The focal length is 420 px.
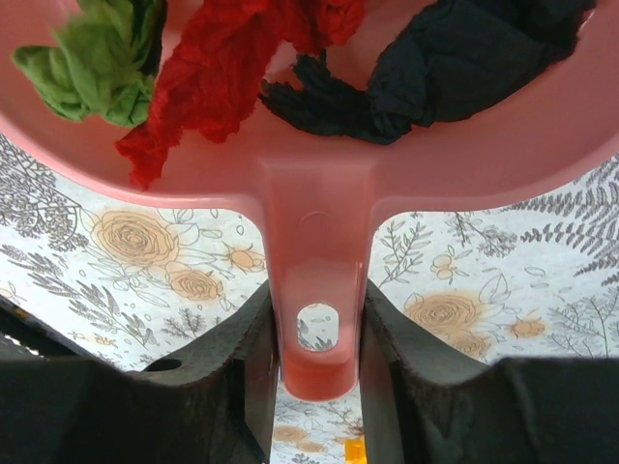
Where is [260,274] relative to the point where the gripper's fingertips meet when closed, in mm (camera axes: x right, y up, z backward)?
(-29, -2, -74)

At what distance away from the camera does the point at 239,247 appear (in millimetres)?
210

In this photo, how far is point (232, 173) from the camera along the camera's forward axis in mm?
99

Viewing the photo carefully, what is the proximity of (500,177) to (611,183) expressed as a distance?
0.115 metres

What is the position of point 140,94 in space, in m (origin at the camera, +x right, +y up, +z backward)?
(-0.033, 0.027, -0.084)

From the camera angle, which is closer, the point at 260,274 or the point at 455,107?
the point at 455,107

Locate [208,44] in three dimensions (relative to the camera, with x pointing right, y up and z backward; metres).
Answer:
(-0.019, 0.036, -0.081)

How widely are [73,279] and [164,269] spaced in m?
0.057

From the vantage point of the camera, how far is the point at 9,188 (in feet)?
0.624

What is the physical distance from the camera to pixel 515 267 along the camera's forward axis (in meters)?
0.210

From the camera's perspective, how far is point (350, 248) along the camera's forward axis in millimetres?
104

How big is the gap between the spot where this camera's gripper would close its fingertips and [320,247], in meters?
0.047

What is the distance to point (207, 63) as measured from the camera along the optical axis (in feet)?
0.271

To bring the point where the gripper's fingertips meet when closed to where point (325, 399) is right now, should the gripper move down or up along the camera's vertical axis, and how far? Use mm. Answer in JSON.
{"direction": "down", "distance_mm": 34}

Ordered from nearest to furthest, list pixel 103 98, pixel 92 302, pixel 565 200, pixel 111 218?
pixel 103 98 < pixel 565 200 < pixel 111 218 < pixel 92 302

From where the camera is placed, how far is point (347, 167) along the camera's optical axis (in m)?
0.097

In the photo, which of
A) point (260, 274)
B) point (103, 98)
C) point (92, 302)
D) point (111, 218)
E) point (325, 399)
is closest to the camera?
point (103, 98)

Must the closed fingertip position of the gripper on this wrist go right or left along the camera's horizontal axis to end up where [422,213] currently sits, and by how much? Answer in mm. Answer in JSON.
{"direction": "right", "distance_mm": 48}

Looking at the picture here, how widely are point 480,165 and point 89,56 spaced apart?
0.084 m

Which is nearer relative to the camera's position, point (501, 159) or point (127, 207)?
point (501, 159)

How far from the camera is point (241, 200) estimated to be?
0.097 m

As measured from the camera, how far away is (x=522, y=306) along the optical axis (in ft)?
0.767

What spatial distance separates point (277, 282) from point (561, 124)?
0.077 m

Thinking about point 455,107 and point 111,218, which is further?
point 111,218

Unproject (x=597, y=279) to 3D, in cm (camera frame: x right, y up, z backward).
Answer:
(15.2, -2.5, -21.5)

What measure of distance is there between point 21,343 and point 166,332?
107 mm

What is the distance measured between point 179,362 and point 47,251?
7.20 inches
